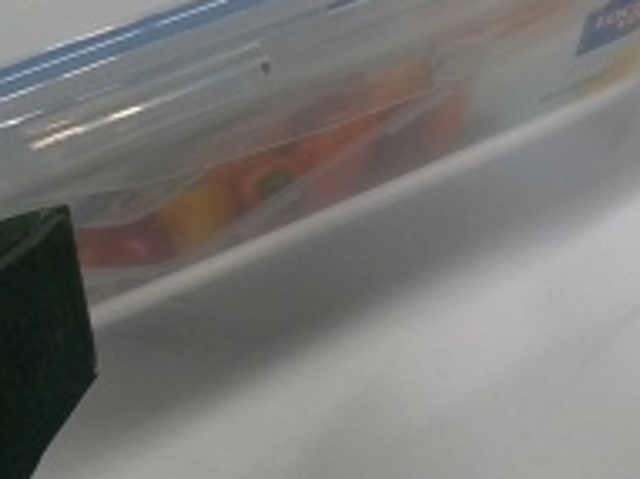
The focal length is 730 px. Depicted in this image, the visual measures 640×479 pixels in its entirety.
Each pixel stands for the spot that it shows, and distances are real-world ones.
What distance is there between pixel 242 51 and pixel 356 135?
43 millimetres

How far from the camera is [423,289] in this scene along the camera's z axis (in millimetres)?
157

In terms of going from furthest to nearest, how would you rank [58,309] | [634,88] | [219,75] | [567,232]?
[634,88], [567,232], [219,75], [58,309]

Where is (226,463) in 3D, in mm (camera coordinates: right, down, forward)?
(-18, 43, 139)

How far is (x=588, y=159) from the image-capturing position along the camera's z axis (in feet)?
0.574

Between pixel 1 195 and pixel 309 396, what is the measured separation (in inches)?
2.67

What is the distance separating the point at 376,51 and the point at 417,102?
0.081 feet

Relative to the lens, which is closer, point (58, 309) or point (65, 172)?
point (58, 309)

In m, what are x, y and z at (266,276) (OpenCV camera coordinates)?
(-0.011, 0.008, 0.162)

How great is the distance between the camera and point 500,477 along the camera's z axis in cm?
13.4

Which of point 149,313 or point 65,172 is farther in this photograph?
point 149,313

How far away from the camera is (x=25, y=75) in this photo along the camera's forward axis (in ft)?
0.350

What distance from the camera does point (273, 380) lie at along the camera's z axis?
148mm

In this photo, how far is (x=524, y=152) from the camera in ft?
0.580

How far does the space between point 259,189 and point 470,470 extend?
0.070 m

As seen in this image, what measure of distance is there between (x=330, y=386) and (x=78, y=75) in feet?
0.248

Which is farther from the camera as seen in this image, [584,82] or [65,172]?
[584,82]

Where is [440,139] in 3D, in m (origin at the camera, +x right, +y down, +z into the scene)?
(0.028, -0.023, 0.169)

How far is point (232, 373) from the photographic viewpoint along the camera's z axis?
150mm

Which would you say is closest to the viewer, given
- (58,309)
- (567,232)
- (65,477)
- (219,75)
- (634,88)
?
(58,309)

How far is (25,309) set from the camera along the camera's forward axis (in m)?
0.084

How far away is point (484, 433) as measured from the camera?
0.139m
